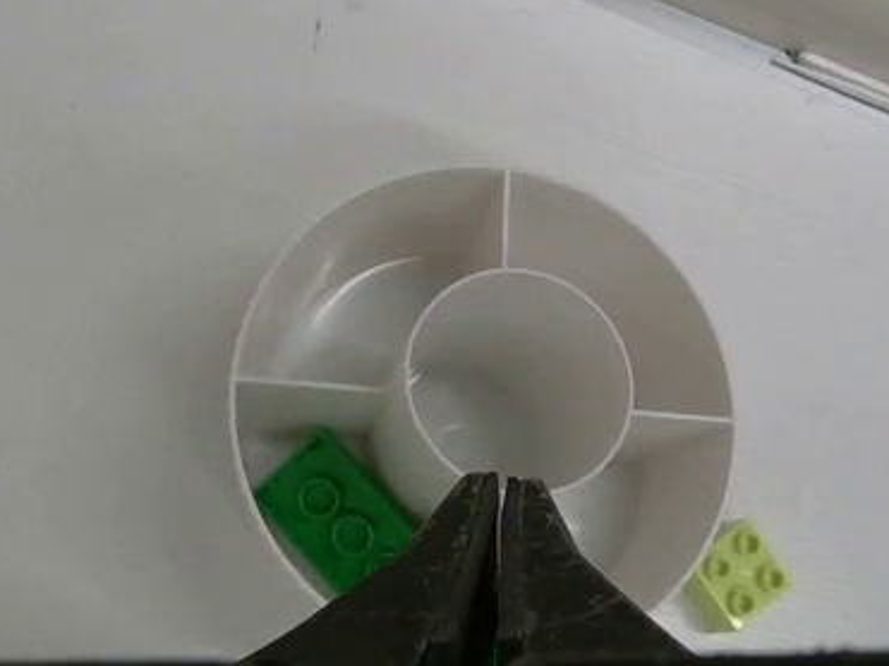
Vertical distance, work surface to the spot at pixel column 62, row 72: 0.000 m
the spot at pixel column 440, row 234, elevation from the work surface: 0.051 m
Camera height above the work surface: 0.345 m
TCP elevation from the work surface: 0.201 m
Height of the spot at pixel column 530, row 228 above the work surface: 0.079 m
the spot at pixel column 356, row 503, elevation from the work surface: 0.055 m
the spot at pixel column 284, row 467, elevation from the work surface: 0.047 m
